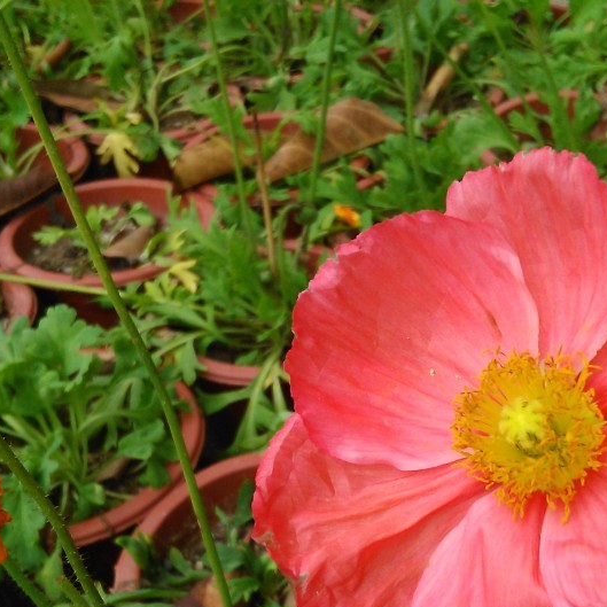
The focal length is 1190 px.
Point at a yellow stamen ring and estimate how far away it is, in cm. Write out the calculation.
Pixel: (530, 429)
Opposite edges: (513, 352), (563, 519)
Span in pixels = sqrt((563 - 513)^2 + (519 - 352)^2) = 174 px
Real span: about 3.0 cm
Distance from the camera = focal length * real span / span in pixels = 1190 * 3.0 / 174 = 20.5 cm
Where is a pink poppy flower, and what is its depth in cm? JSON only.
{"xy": [560, 433], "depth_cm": 20.4}
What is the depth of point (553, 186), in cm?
19.9
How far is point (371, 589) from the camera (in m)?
0.206
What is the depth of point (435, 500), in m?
0.214
